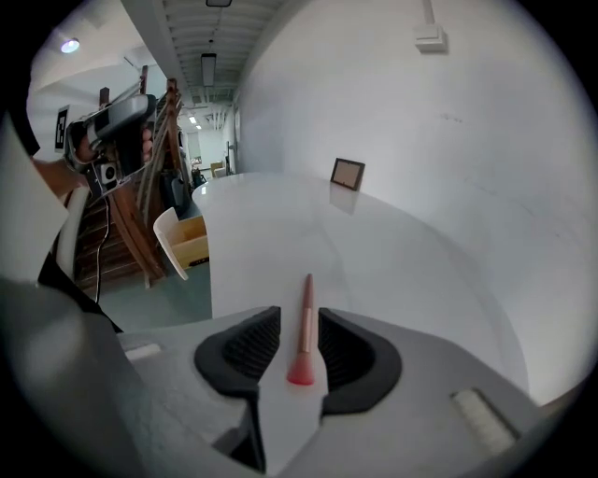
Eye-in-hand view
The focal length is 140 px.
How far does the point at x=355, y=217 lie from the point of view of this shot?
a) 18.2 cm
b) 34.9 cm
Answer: b
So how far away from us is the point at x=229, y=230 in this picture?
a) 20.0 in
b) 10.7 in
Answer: b
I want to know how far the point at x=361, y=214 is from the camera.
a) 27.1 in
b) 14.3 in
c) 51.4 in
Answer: b
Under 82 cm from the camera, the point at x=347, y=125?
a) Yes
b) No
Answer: a
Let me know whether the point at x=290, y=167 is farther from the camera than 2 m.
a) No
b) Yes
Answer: a
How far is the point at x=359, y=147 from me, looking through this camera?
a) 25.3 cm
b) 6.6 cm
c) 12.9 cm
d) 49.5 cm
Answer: d
